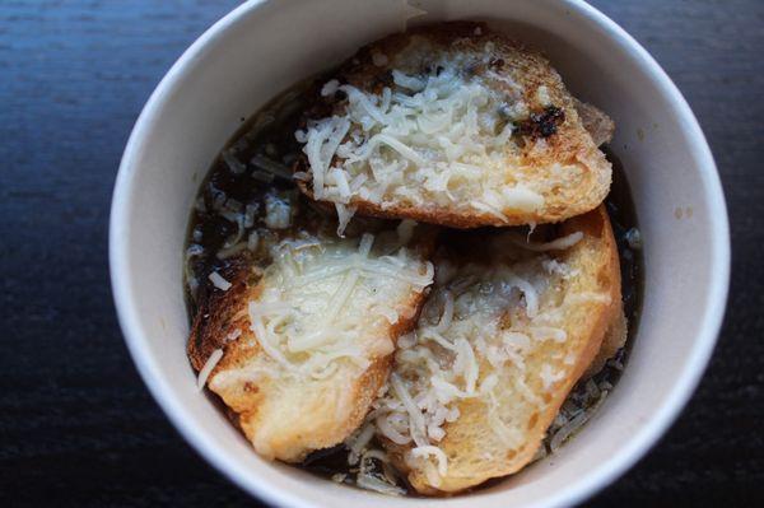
Can the hand, opened 70 millimetres, get around the toasted bread slice at <451, 133>?
Answer:
yes
Can you tell how far the toasted bread slice at <451, 133> is from the camera in mm? Digits only.
Answer:
230
What is the true length of the toasted bread slice at <451, 133>, not its size in pixels in mm? Digits only.
Answer:
56
